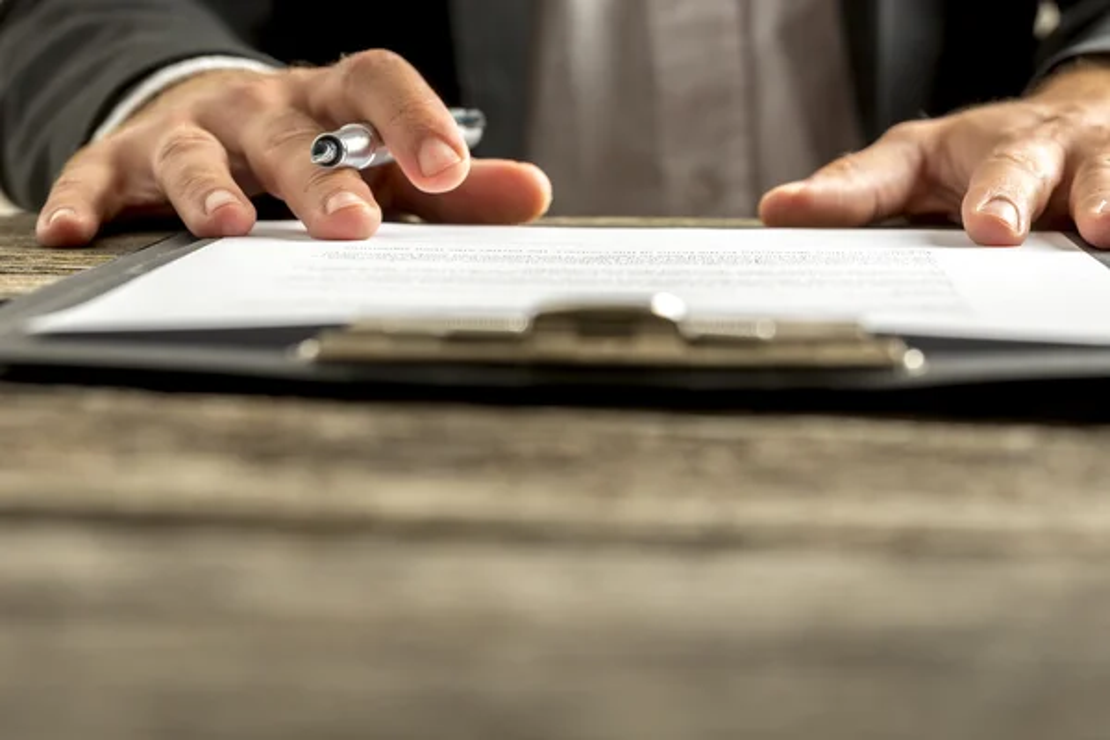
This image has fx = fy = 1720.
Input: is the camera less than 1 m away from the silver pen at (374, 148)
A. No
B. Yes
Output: B
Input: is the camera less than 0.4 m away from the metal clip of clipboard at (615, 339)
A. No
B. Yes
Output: B
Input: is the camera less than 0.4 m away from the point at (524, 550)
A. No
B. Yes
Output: B
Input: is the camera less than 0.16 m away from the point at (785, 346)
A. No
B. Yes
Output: A
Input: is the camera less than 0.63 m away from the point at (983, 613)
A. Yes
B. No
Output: A
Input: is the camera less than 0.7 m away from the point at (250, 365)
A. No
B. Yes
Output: B
